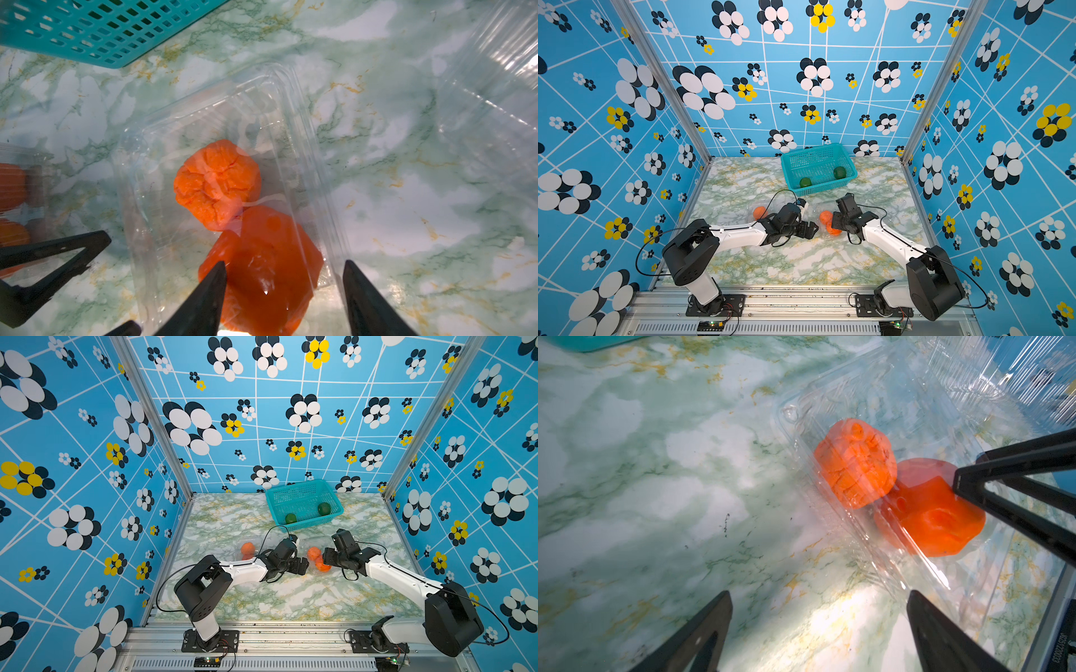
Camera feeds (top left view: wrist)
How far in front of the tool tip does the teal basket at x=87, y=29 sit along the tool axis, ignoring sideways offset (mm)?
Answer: 124
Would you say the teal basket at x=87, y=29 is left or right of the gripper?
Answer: left
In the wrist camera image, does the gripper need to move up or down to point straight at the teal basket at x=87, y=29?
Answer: up
